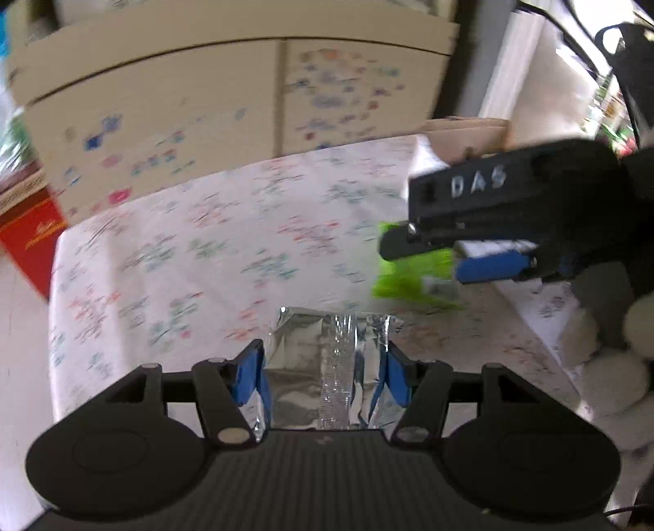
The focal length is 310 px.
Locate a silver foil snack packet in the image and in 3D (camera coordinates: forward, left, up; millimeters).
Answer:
[323,360], at (128, 0, -37)

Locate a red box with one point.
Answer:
(33, 241)

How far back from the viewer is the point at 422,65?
0.333 metres

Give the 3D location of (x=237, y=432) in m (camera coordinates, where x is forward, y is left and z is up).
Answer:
(0.061, 0.020, -0.037)

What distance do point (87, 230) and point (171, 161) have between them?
0.116 m

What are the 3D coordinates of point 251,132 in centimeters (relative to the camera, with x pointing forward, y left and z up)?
(30.1, 7.8, 15.4)

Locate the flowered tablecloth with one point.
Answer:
[184, 253]

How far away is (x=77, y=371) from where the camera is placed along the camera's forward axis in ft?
0.503

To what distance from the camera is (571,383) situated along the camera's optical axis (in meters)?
0.178

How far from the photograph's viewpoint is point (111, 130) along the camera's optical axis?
0.688ft

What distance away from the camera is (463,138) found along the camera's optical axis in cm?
28.0

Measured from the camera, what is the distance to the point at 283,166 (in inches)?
13.03

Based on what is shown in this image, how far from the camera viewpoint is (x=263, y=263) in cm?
23.3

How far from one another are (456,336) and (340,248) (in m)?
0.115

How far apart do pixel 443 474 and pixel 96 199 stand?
0.350 m

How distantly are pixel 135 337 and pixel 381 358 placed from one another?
16.3 centimetres

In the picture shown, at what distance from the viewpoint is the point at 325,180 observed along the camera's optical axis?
1.044ft

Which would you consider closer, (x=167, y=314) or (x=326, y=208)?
(x=167, y=314)

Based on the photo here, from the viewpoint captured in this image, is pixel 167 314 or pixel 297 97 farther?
pixel 297 97
